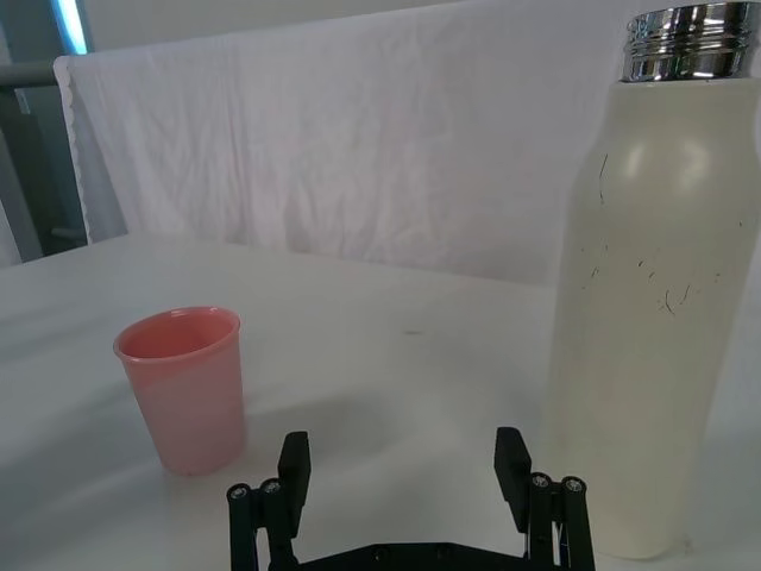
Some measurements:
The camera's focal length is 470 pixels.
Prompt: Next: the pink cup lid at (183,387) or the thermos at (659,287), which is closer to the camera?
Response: the thermos

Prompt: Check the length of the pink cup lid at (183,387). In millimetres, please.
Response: approx. 100 millimetres

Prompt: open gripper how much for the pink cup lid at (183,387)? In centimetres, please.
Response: approx. 5.7 centimetres

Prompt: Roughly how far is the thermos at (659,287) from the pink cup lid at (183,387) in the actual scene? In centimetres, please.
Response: approx. 22.7 centimetres

